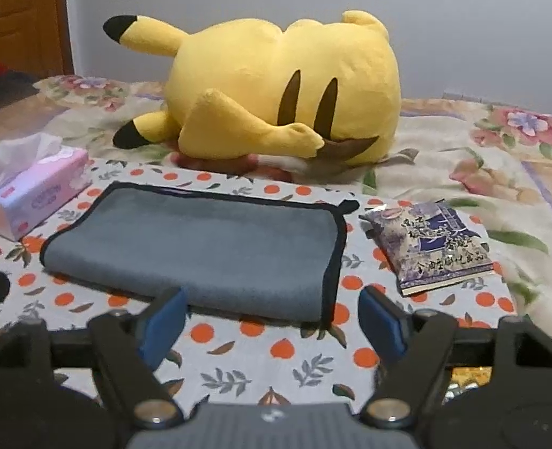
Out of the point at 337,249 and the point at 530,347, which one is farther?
the point at 337,249

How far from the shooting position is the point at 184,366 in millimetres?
302

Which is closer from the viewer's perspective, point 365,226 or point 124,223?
point 124,223

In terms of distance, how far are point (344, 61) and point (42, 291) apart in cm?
49.9

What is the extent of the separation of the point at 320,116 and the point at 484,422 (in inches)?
21.94

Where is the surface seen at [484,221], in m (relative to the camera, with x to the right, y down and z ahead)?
(0.294, -0.001, 0.505)

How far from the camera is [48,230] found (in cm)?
44.3

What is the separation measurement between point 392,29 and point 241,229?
138.2cm

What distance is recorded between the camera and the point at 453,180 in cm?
60.4

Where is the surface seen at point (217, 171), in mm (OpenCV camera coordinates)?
(-92, -82, 616)

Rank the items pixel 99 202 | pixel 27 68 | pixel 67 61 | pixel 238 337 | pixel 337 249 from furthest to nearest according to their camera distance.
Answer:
pixel 67 61, pixel 27 68, pixel 99 202, pixel 337 249, pixel 238 337

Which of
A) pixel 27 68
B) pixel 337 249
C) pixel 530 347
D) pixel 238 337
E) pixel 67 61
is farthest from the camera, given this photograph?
pixel 67 61

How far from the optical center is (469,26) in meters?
1.34

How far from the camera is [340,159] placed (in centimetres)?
59.7

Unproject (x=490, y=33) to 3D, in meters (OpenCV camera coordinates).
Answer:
(0.896, -0.778, 1.332)

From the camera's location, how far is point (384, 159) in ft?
2.12

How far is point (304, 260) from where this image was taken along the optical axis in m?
0.39

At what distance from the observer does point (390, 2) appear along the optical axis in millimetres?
1380

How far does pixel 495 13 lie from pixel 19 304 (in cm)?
177.1

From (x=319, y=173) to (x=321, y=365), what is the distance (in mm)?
386

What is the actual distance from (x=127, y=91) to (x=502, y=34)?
1456 millimetres

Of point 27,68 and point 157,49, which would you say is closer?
point 157,49

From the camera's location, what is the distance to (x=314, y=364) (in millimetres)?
310
